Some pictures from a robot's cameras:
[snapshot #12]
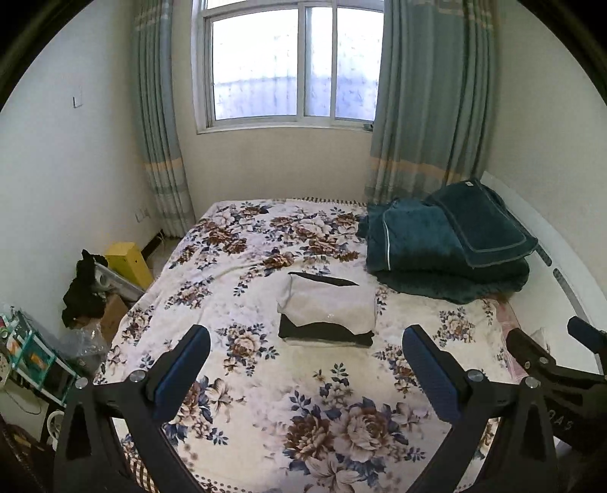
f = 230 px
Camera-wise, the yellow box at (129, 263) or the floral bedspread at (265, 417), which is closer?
The floral bedspread.
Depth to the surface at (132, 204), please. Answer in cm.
Roughly 159 cm.
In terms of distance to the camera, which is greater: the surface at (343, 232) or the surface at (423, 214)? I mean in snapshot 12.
The surface at (343, 232).
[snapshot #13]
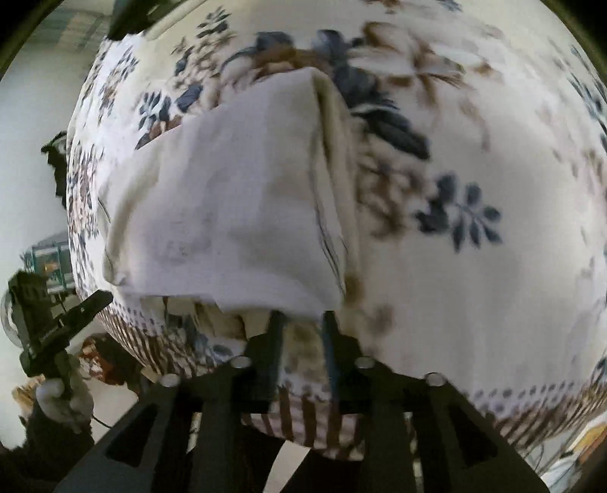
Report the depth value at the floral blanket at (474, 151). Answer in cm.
Roughly 11 cm.
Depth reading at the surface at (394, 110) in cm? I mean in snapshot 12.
Roughly 119 cm.
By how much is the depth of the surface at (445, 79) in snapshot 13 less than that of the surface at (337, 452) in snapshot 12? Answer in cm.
37 cm.
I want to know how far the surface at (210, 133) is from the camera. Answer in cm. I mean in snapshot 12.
Roughly 152 cm.
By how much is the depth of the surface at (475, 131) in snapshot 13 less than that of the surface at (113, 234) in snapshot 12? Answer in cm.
130 cm.
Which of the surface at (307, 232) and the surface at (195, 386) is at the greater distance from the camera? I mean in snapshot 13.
The surface at (307, 232).
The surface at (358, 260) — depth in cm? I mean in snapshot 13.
Roughly 16 cm.
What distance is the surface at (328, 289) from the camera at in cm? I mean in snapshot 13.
Roughly 13 cm.
